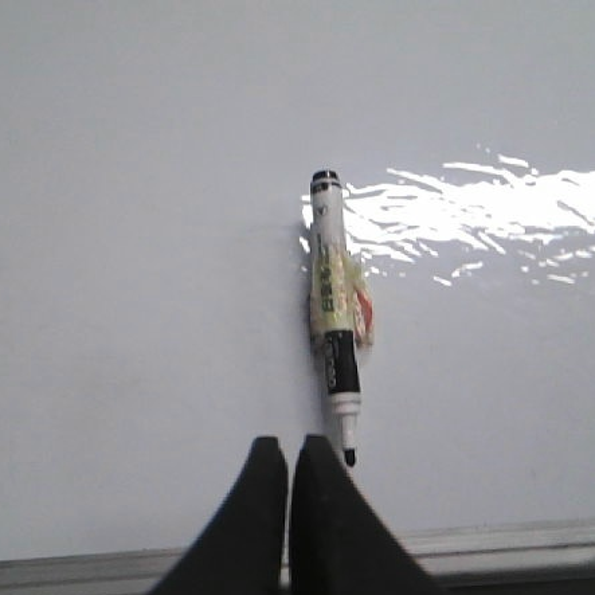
whats the distance to the marker from the gripper fingers
Answer:
185 millimeters
I need to point straight at the whiteboard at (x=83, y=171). How much left/right, how much up/down?
Answer:
105 millimeters left, 10 millimeters up
How far forward until the jaws are level with the whiteboard?
Answer:
256 millimeters
